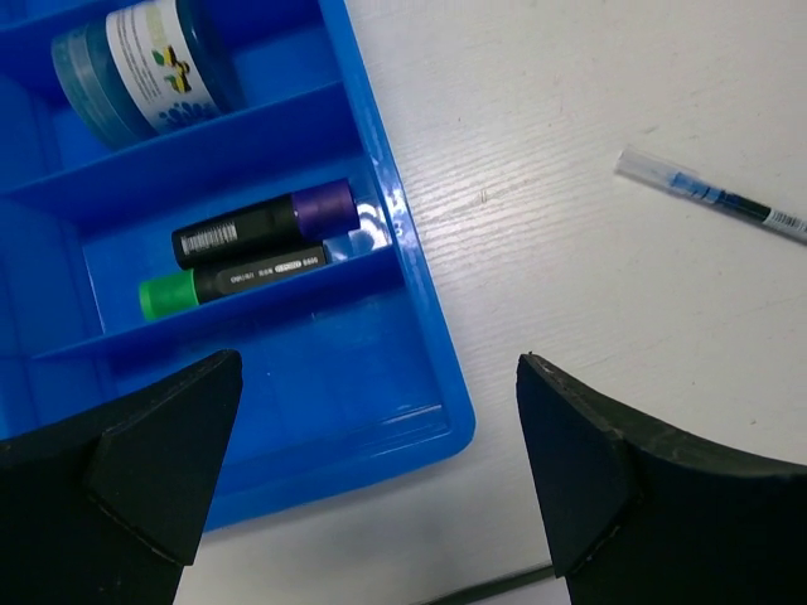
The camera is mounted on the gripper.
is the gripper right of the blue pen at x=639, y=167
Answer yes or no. No
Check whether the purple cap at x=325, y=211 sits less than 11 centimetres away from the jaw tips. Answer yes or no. No
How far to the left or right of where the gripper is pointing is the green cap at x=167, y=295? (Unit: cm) left 11.9
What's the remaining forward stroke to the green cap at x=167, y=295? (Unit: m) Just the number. 0.092
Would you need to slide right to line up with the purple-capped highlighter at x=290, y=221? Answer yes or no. No
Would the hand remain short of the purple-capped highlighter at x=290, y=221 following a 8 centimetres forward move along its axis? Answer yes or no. Yes
